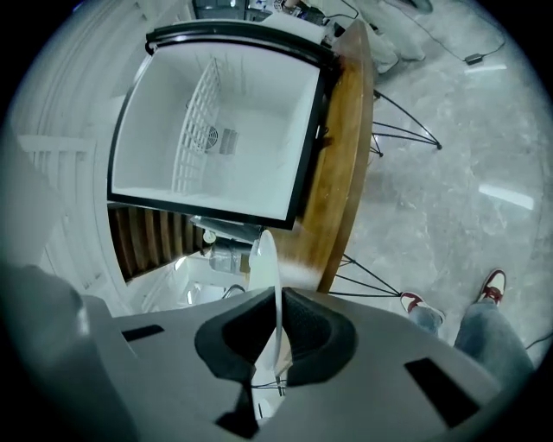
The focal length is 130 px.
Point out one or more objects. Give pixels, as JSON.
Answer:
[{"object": "plate", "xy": [263, 256]}, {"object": "wire shelf", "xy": [199, 121]}]

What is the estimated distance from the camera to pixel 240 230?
164.4 cm

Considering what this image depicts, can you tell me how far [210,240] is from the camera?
1.50 m

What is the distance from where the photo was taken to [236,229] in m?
1.61
